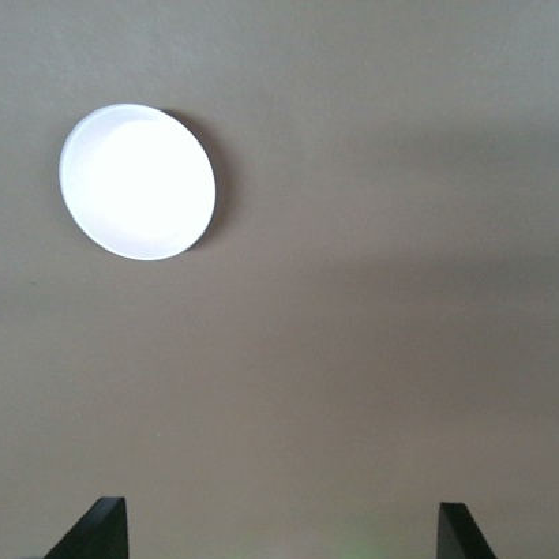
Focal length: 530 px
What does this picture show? A bright white round object sits on a plain greyish-brown surface, with two dark gripper fingers at the bottom edge.
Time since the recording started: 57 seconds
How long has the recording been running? It has been running for 57 seconds.
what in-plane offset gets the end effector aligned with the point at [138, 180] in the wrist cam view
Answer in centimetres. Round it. 14 centimeters left / 17 centimeters up
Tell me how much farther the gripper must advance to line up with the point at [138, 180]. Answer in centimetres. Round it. 29 centimeters
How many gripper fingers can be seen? Two gripper fingers are visible.
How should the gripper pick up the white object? Gently, by its outer edge.
